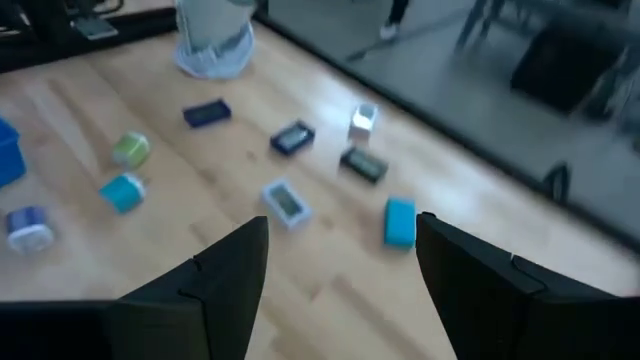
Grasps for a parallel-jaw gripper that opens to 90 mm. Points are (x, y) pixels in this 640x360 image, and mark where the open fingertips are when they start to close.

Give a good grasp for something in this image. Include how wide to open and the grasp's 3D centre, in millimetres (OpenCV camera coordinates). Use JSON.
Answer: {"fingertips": [[345, 179], [384, 159]], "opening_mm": 78, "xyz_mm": [68, -13, 465]}

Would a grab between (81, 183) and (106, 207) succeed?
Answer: No

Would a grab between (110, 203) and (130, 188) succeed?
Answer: No

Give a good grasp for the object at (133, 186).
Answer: [[90, 221], [156, 178]]

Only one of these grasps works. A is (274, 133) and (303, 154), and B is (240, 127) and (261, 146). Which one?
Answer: A

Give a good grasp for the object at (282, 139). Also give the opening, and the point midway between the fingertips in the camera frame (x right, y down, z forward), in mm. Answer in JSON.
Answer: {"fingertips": [[274, 129], [310, 155]], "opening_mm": 72, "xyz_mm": [-39, -53, 478]}

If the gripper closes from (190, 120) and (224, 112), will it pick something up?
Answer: No

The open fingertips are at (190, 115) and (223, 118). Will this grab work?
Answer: No

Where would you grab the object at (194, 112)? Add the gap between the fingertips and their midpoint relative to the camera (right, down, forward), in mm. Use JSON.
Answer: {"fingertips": [[179, 117], [235, 115]], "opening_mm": 79, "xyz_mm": [-165, -93, 489]}

